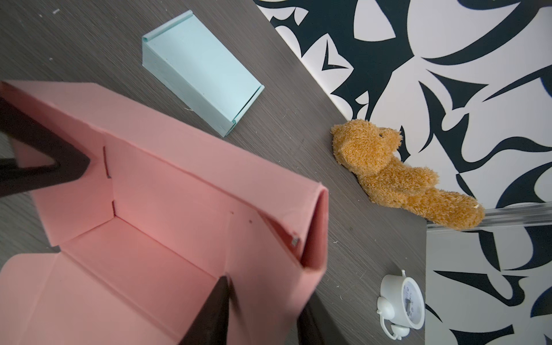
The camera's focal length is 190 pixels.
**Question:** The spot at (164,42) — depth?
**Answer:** 261 mm.

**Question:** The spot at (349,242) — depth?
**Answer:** 402 mm.

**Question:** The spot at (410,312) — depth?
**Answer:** 384 mm.

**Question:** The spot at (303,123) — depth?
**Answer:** 433 mm.

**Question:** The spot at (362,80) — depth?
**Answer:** 502 mm.

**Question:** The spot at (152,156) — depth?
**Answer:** 82 mm.

